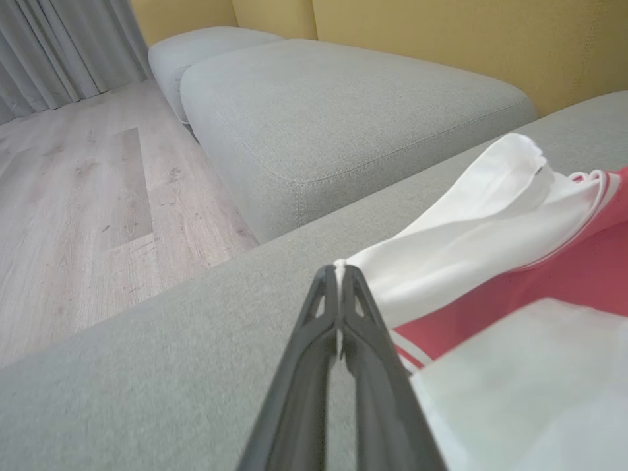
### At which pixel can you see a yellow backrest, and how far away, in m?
(496,37), 0.664 m

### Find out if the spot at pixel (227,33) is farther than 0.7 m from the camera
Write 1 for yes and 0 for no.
1

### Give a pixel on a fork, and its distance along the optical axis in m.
not in the image

